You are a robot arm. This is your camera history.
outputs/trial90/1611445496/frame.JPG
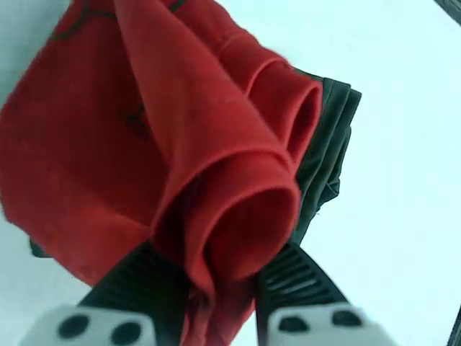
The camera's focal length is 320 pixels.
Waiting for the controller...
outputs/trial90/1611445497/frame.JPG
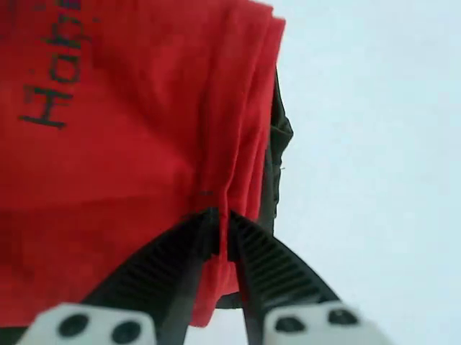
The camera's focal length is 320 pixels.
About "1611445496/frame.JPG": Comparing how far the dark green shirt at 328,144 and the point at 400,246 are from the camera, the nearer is the dark green shirt at 328,144.
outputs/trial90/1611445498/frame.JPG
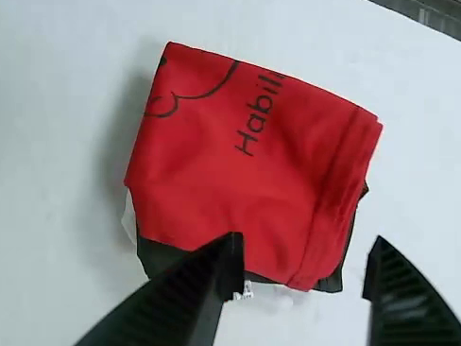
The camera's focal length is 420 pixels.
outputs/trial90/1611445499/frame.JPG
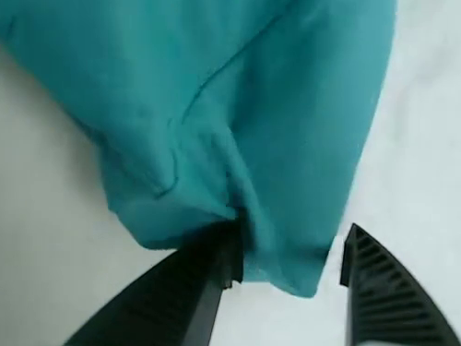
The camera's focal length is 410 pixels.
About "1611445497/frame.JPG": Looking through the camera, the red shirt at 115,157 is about 0.13 m away.
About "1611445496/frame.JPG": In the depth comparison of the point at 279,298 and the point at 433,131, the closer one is the point at 279,298.
